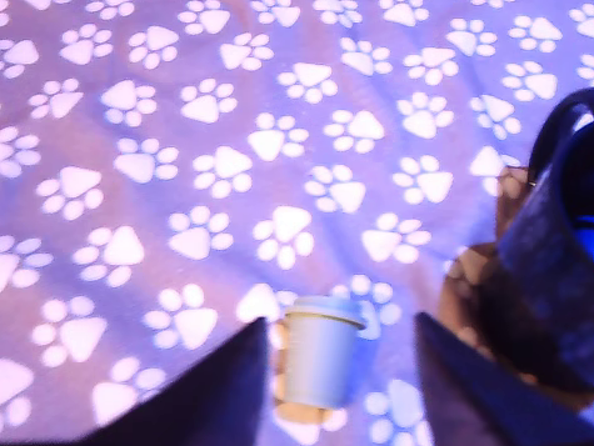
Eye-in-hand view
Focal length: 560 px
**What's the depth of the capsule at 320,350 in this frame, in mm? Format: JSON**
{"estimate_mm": 234}

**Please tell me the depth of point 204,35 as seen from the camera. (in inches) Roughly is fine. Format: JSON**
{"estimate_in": 14}

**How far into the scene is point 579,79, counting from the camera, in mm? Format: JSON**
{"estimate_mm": 339}

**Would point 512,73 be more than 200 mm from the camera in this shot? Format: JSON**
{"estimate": true}

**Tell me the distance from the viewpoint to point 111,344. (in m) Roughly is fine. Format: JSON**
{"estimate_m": 0.26}

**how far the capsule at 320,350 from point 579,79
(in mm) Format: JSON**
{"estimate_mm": 240}

